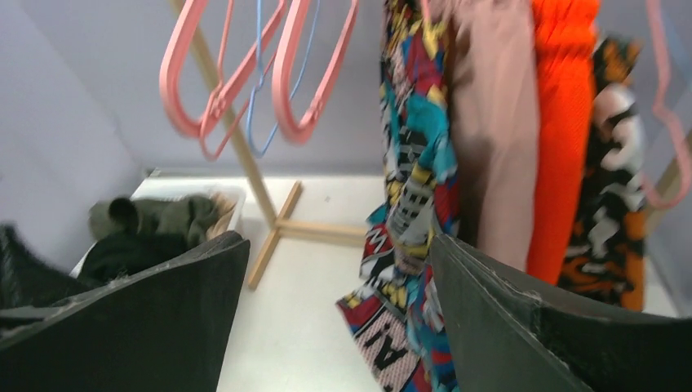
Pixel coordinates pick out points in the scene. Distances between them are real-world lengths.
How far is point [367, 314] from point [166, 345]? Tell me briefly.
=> Going straight from point [367, 314] to point [166, 345] covers 0.517 metres.
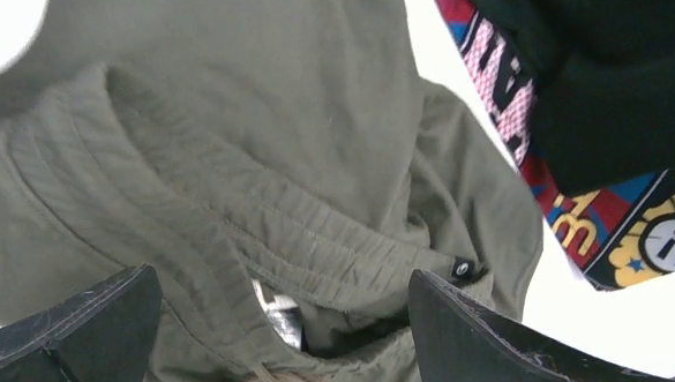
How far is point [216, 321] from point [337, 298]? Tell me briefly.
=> Going straight from point [216, 321] to point [337, 298] covers 0.078 metres.
